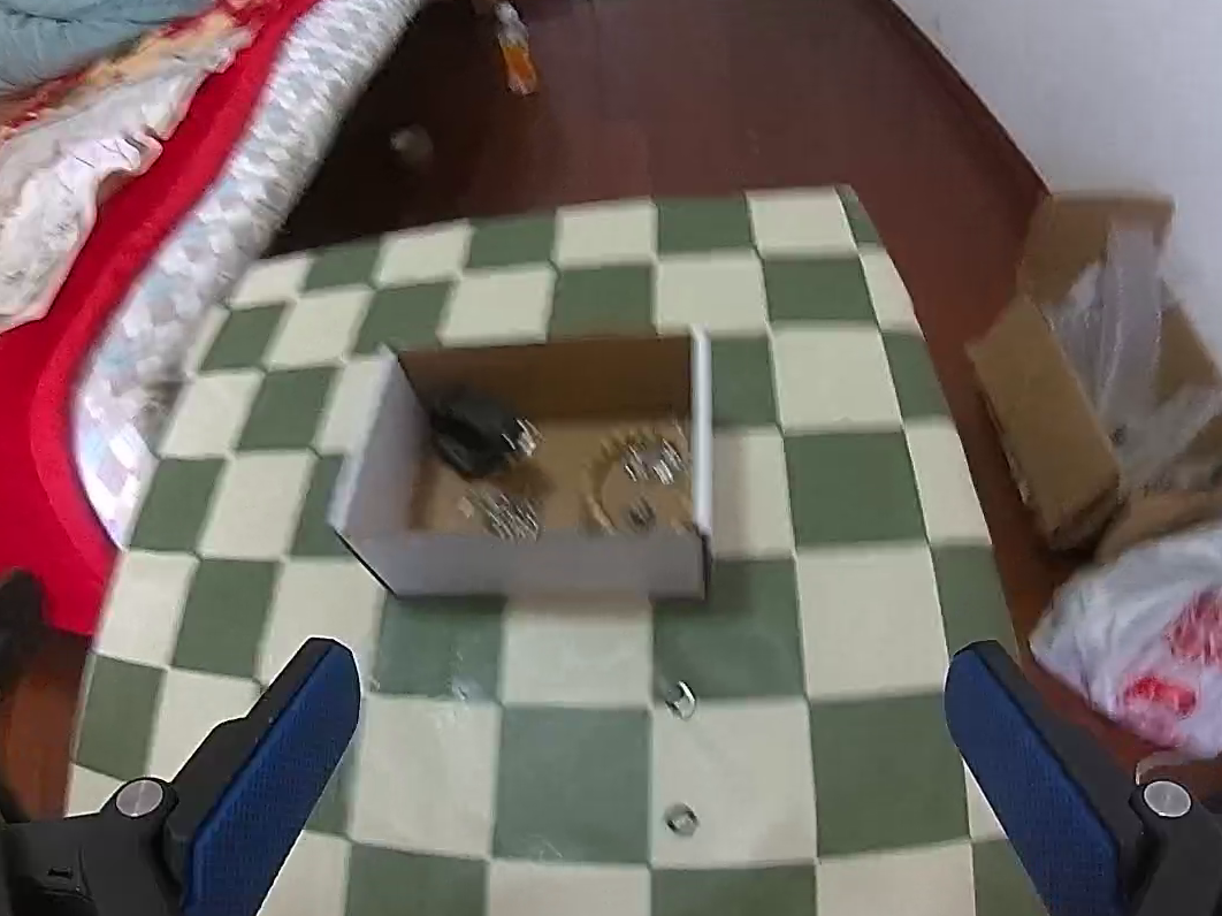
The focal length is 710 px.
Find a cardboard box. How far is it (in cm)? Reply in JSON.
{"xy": [397, 504], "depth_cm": 38.5}
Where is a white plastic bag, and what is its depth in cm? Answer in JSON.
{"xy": [1163, 634], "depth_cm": 57.4}
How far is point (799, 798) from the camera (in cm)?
29.6
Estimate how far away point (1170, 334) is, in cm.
75.8
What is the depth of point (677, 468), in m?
0.405
